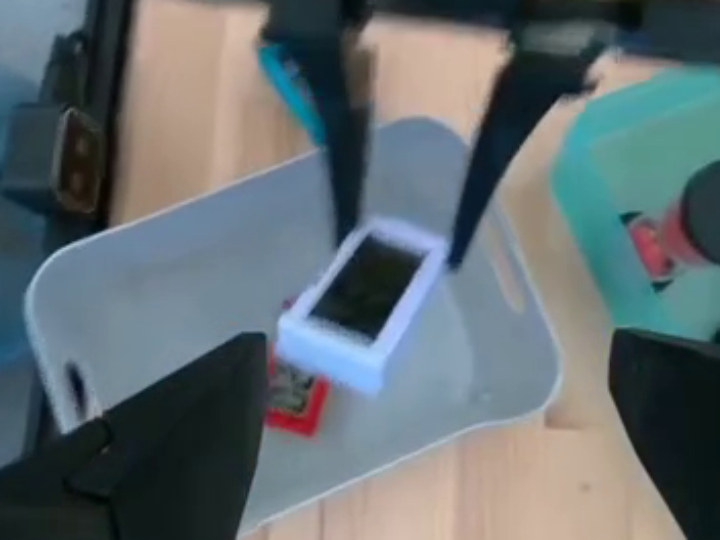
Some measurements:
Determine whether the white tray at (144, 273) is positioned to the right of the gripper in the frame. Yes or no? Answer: no
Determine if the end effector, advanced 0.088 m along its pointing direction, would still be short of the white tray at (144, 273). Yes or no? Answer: yes
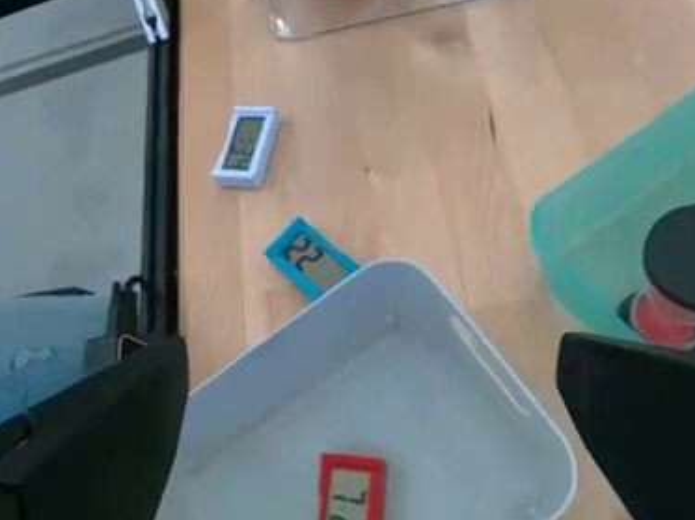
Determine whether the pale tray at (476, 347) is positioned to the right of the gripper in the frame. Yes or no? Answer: yes
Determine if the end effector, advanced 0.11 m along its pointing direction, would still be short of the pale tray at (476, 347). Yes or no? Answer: yes
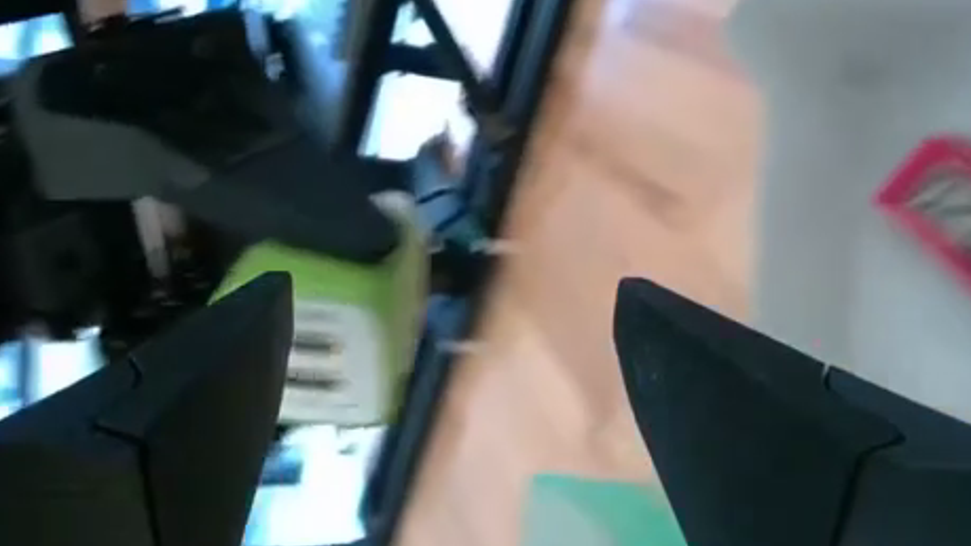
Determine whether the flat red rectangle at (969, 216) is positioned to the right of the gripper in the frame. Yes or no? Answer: yes
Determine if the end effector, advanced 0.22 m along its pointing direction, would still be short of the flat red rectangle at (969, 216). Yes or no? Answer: no
